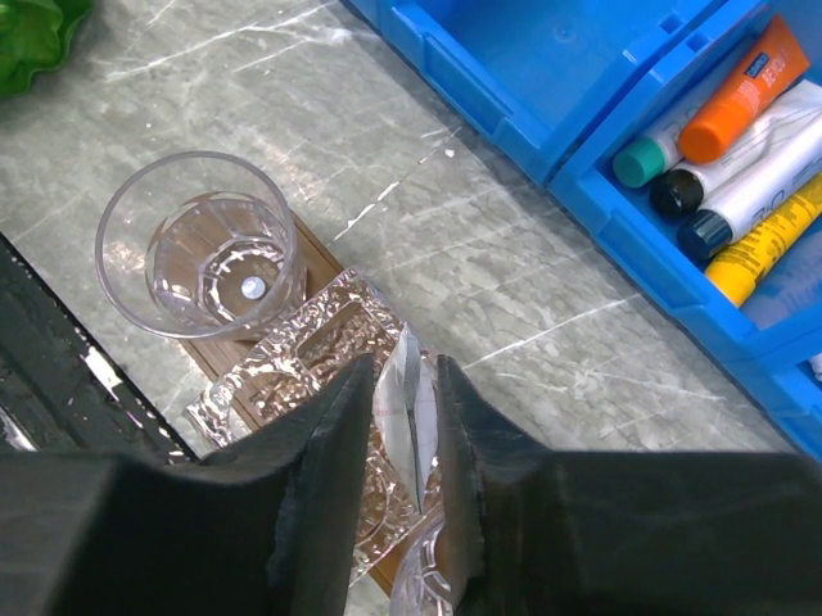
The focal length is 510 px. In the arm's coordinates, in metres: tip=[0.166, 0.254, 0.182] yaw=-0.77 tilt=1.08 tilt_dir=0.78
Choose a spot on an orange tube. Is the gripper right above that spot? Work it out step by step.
Orange tube: at (775, 60)
Going straight down, the gripper lands at: (402, 369)
Error right in the image ~ 0.244 m
Error up in the image ~ 0.215 m
Image right, in the arm's axes = (cos(yaw), sin(yaw)) = (cos(-0.77), sin(-0.77)) = (0.718, -0.696)
Image up, in the arm's axes = (-sin(yaw), cos(yaw)) = (0.696, 0.718)
Move = error right * image right + error up * image up = 0.244 * (0.718, -0.696) + 0.215 * (0.696, 0.718) = (0.325, -0.015) m
Goal = tip + move = (0.166, 0.254) + (0.325, -0.015) = (0.491, 0.239) m
Distance to move = sqrt(0.325**2 + (-0.015)**2) = 0.325 m
Lined up (within 0.02 m)? 0.325 >= 0.02, so no
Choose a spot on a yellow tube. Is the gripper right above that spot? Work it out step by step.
Yellow tube: at (746, 262)
Going straight down, the gripper lands at: (402, 369)
Error right in the image ~ 0.211 m
Error up in the image ~ 0.078 m
Image right, in the arm's axes = (cos(yaw), sin(yaw)) = (cos(-0.77), sin(-0.77)) = (0.718, -0.696)
Image up, in the arm's axes = (-sin(yaw), cos(yaw)) = (0.696, 0.718)
Move = error right * image right + error up * image up = 0.211 * (0.718, -0.696) + 0.078 * (0.696, 0.718) = (0.206, -0.091) m
Goal = tip + move = (0.166, 0.254) + (0.206, -0.091) = (0.372, 0.163) m
Distance to move = sqrt(0.206**2 + (-0.091)**2) = 0.225 m
Lined up (within 0.02 m)? 0.225 >= 0.02, so no
